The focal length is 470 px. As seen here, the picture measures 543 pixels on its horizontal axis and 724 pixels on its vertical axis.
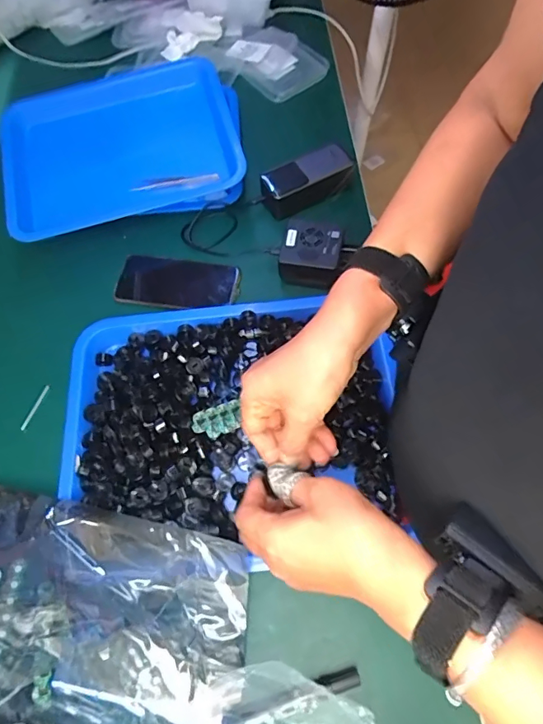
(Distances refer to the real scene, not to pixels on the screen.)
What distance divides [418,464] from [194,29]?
799 mm

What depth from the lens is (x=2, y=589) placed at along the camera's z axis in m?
0.452

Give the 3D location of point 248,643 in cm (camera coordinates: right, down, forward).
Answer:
(-2.3, 27.4, 47.3)

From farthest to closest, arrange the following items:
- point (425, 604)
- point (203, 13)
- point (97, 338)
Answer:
1. point (203, 13)
2. point (97, 338)
3. point (425, 604)

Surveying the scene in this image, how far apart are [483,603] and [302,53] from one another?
2.824 ft

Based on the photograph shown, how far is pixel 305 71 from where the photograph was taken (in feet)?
2.598

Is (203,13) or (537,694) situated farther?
(203,13)

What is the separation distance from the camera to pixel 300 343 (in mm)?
357

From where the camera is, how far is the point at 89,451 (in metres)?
0.521

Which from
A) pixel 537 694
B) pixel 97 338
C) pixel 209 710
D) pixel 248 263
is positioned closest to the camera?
pixel 537 694

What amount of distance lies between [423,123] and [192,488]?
1.547m

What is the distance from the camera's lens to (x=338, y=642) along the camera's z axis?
478 millimetres

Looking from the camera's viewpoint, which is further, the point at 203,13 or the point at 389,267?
the point at 203,13

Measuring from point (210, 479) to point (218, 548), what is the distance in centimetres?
8.9

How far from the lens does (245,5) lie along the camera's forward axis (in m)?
0.782

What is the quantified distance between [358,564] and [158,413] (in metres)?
0.293

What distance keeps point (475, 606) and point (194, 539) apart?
254 mm

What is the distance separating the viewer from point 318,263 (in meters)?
0.594

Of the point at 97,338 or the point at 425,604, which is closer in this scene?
the point at 425,604

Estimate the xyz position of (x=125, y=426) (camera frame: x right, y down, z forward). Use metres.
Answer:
(-0.163, 0.071, 0.524)

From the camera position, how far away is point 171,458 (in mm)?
513

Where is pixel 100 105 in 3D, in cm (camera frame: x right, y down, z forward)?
(-25.7, -38.5, 67.9)

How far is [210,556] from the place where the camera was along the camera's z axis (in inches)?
17.07
